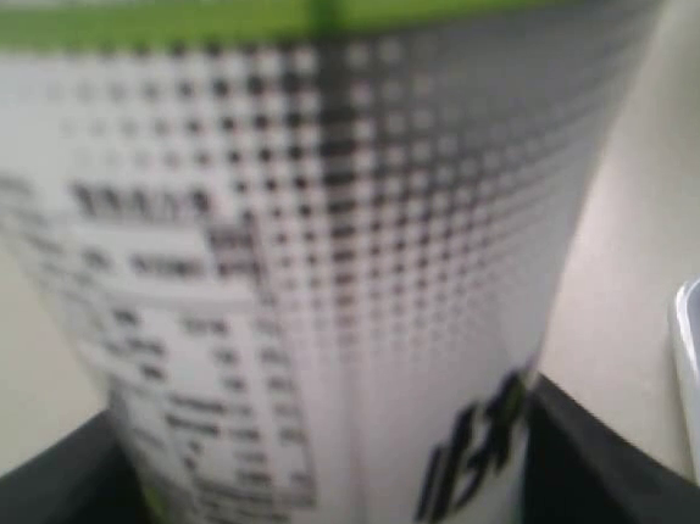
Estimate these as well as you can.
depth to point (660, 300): 21cm
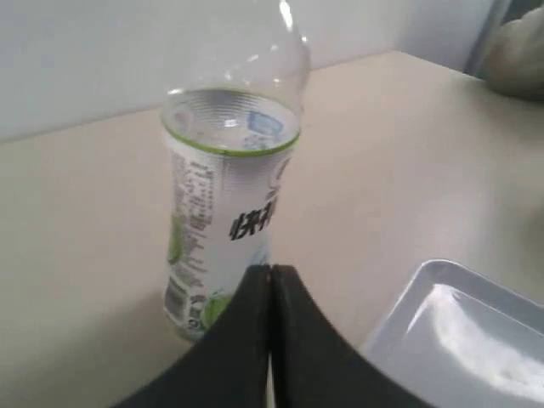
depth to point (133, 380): 24cm
